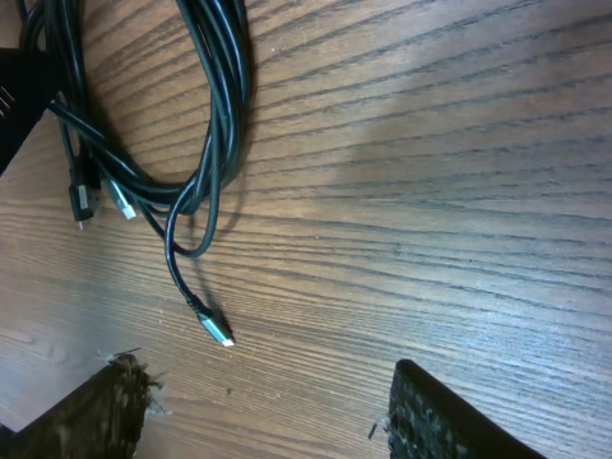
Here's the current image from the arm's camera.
Input: i need the depth for pixel (254, 431)
Use centimeters. Tell me briefly.
Output: Depth: 29.5 cm.
Input: whether pixel (556, 75) is farther from the viewer than pixel (295, 137)
Reply YES or NO.
Output: NO
Input: Distance of pixel (324, 143) from the lens? Use centimeters. Answer in a sentence.
Output: I'd say 17.1 cm.
Input: Tell me how far it is between pixel (556, 75) and pixel (291, 24). Use centimeters. Tell me briefly.
Output: Looks like 9.0 cm.
Input: Distance of pixel (254, 431) relative to pixel (295, 137)? Use centimeters. Tell me briefly.
Output: Just about 22.2 cm.
